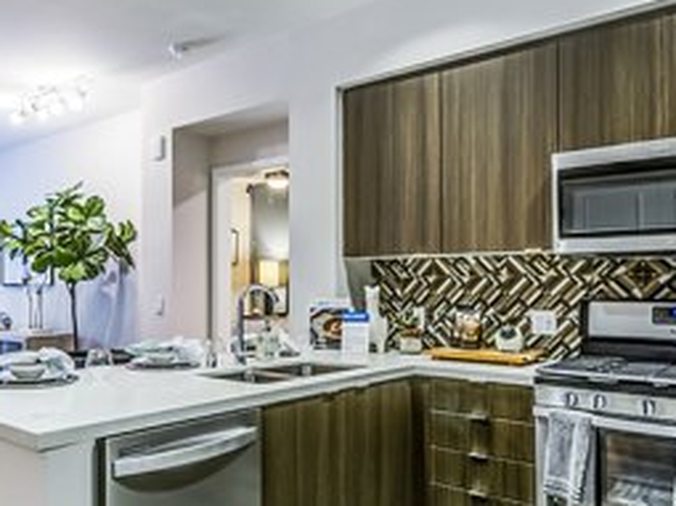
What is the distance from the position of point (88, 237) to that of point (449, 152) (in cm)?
323

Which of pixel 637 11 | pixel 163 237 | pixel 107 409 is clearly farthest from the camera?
pixel 163 237

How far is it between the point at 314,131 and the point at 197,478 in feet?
7.86

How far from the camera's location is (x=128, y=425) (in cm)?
184

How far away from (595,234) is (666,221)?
261mm

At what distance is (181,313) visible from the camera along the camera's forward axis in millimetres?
4925

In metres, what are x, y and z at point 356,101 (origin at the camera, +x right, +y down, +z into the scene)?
(0.08, -0.84, 3.90)

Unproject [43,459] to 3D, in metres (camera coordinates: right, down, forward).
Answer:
(-0.74, 0.52, 1.66)

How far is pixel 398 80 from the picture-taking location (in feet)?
12.3

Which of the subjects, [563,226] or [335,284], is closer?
[563,226]

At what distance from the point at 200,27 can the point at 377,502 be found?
9.10 ft

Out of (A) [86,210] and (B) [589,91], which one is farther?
(A) [86,210]

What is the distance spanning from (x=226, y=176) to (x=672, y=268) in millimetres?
3073

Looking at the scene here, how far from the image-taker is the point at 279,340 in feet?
11.0

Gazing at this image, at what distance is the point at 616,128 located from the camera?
9.94 ft

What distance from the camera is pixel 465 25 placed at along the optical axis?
3.45 m

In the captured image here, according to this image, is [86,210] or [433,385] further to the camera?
[86,210]

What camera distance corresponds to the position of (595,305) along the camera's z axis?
320cm

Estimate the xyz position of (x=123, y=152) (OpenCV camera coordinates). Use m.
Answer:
(-1.87, -0.87, 5.81)

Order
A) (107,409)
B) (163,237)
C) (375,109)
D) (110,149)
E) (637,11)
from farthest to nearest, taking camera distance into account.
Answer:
(110,149)
(163,237)
(375,109)
(637,11)
(107,409)

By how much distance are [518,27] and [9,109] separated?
14.2ft

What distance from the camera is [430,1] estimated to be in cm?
357

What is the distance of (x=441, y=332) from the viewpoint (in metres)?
3.82
